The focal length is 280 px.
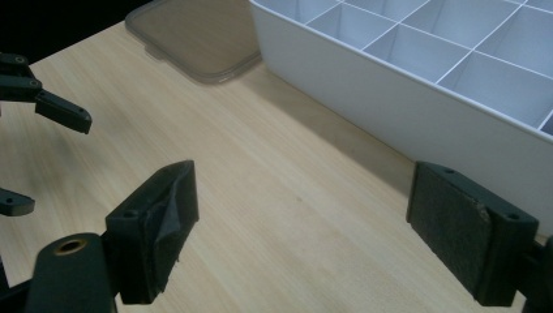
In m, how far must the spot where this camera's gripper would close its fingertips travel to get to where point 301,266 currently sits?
0.100

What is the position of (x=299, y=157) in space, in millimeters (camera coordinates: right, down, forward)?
(20, 0, 238)

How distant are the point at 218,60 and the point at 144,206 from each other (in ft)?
0.940

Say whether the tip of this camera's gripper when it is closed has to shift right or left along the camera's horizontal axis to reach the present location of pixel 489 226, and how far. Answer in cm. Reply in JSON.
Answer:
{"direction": "right", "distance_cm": 4.1}

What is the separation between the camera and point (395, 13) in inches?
12.28

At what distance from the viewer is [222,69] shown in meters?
0.315

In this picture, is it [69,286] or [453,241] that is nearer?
[69,286]

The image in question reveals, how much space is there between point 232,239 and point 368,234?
0.096 m

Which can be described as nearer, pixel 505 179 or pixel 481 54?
pixel 505 179

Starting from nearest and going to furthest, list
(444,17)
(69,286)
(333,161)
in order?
(69,286) < (333,161) < (444,17)

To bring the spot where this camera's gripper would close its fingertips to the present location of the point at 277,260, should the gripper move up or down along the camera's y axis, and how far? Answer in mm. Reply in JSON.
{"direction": "down", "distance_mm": 62}

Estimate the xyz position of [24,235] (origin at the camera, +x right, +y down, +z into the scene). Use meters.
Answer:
(-0.200, 0.062, 0.224)

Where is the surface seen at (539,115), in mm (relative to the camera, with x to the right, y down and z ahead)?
(186, -30, 198)

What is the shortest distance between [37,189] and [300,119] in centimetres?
24.3

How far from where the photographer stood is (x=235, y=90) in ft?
0.965

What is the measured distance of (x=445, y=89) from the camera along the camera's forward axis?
0.510 ft

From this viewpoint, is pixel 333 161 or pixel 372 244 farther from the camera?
pixel 333 161

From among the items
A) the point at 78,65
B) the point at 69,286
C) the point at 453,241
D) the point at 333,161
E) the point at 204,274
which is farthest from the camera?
the point at 78,65

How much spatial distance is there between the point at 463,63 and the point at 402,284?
16.3 centimetres

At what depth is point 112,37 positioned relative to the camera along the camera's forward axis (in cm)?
38.0

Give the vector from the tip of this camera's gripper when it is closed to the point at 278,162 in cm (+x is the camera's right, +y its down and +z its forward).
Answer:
(-0.6, -0.4, 12.5)

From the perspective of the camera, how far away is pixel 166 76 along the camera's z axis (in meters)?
0.320

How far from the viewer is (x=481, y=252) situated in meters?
0.068

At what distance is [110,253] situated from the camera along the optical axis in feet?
0.214

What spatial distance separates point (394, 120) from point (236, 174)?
5.05 inches

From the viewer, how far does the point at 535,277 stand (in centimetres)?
6.1

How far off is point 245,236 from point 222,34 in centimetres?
26.2
